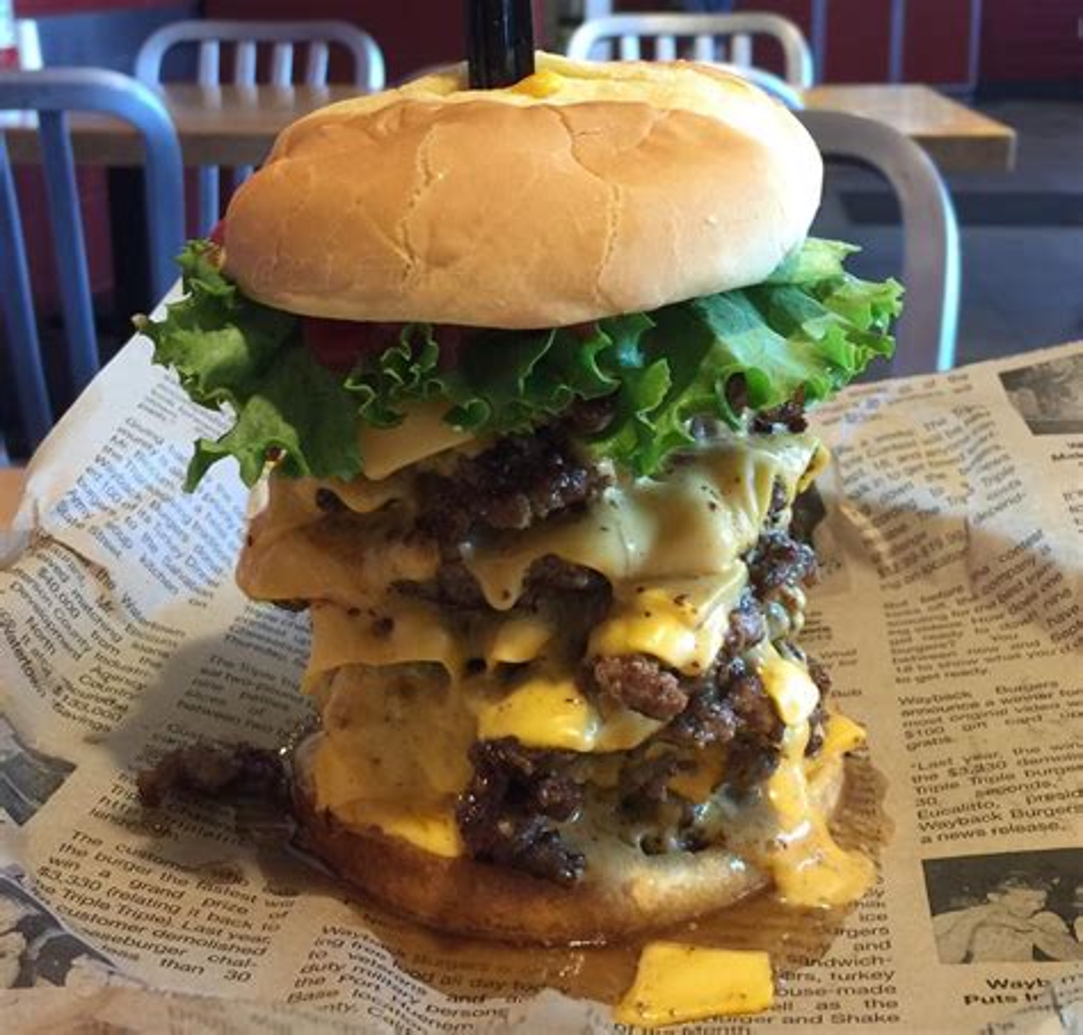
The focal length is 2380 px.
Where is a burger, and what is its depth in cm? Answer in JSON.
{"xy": [542, 487], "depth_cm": 45.0}
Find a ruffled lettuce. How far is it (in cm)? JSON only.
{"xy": [526, 371], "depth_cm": 43.1}
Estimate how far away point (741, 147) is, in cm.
45.3
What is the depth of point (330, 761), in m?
0.494
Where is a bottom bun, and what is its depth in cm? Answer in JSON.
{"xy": [533, 901], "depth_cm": 46.8}
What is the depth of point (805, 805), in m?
0.492
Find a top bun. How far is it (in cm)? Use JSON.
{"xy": [528, 197], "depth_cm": 43.6}
